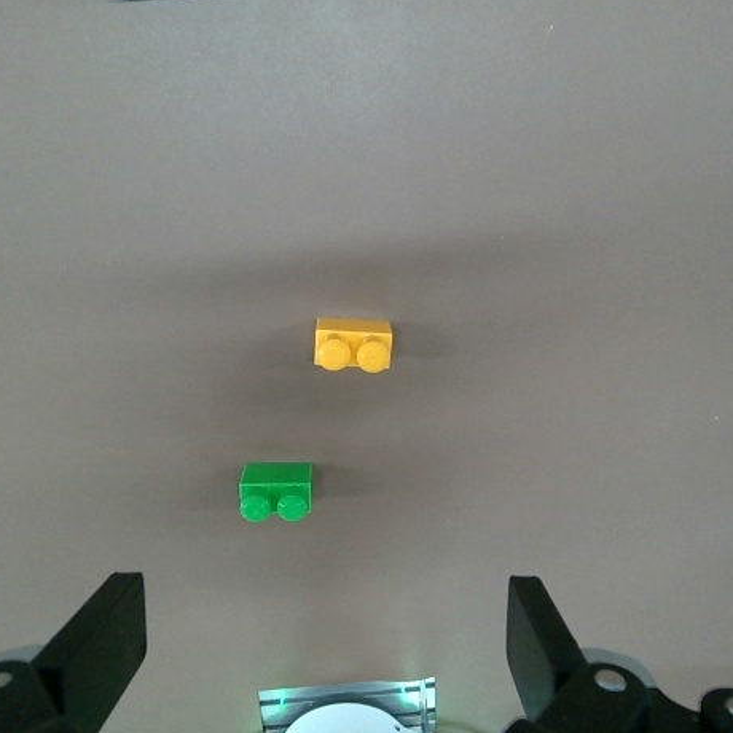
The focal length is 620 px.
Once the picture is rotated 180 degrees, which would have the larger top-origin y pixel value, the yellow block located at (343, 341) or the green two-stud brick located at (273, 486)? Answer: the yellow block
Which way should the gripper move sideways to bump into the green two-stud brick located at (273, 486), right or left, from the camera's view? Answer: left
